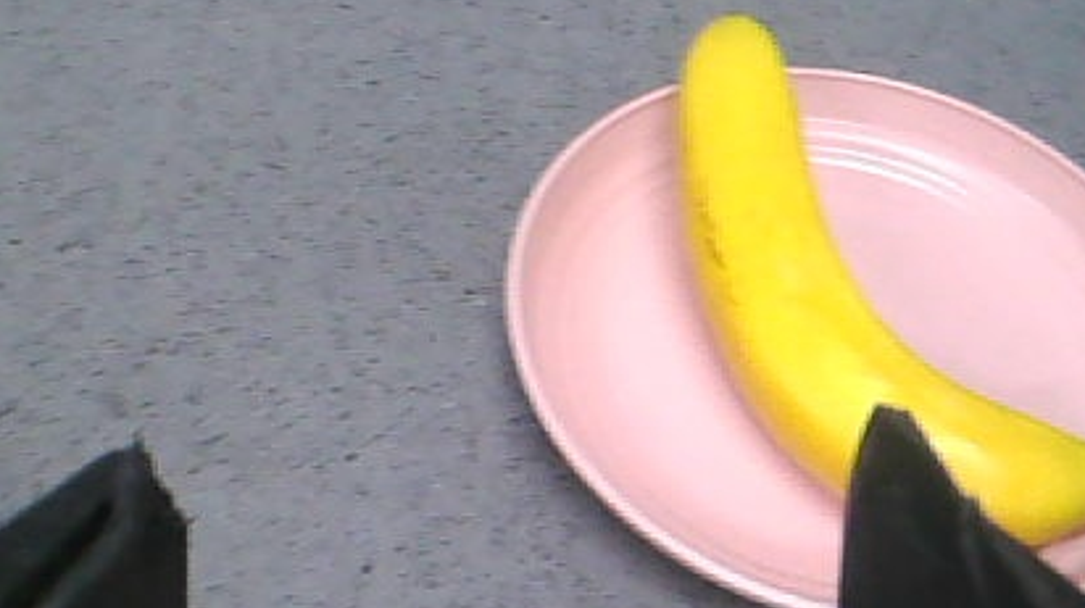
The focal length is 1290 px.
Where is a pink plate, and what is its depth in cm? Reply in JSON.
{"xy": [980, 240], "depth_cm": 40.8}
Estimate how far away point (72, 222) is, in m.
0.394
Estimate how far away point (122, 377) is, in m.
0.359
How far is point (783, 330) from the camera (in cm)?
33.4
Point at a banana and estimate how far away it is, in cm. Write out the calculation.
Location: (812, 354)
Endpoints: (680, 142), (1068, 533)
Size in the image = sqrt((1068 - 680)^2 + (533 - 142)^2) = 551 px
True size ≈ 14.6 cm
Distance = focal length * true size / size in the image = 1290 * 14.6 / 551 = 34.2 cm
